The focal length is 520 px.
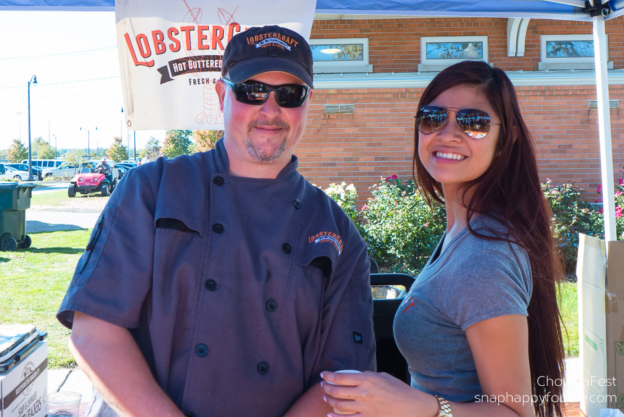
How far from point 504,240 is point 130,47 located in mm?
2464

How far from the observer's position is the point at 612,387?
306 cm

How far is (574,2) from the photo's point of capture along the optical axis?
329 cm

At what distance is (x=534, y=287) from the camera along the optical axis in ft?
6.21

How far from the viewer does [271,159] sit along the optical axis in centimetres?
202

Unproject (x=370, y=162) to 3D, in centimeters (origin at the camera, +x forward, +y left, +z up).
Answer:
(922, -103, 82)

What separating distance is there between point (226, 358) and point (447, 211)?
3.57ft

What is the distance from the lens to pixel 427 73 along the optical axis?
9271 mm

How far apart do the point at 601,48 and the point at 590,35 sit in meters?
7.03

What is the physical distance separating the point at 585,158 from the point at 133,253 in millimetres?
9547

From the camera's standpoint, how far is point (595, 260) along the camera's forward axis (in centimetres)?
315

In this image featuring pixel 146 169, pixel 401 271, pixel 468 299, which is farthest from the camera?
pixel 401 271

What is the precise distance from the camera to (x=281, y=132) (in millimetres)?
2037

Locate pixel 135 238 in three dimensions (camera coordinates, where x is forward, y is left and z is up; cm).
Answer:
(180, 61, -10)

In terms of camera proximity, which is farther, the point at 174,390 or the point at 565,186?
the point at 565,186

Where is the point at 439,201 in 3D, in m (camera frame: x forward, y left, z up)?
(2.42, -0.59, 0.03)

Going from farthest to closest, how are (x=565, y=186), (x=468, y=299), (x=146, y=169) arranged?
(x=565, y=186) > (x=146, y=169) > (x=468, y=299)

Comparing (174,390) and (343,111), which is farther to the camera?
(343,111)

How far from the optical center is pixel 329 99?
9111mm

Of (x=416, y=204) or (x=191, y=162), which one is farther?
(x=416, y=204)

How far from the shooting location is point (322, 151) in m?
9.12

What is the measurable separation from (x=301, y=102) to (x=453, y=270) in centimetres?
90

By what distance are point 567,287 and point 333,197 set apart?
3.45 meters
